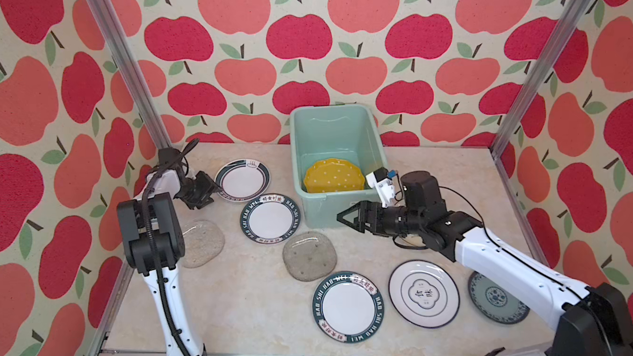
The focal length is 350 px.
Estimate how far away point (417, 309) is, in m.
0.871
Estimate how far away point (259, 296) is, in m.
0.898
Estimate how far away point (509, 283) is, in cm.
51.3
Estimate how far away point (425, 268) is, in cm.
92.4
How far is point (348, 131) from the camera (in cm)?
111.9
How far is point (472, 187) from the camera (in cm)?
114.0
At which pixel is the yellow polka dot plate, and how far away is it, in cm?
(325, 176), 114.1 cm
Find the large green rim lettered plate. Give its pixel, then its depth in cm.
(348, 307), 87.1 cm
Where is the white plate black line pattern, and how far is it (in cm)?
(423, 293), 89.5 cm
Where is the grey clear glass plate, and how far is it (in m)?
(308, 255), 0.974 m
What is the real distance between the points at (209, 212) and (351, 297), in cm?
50.2
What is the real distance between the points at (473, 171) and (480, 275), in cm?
39.7
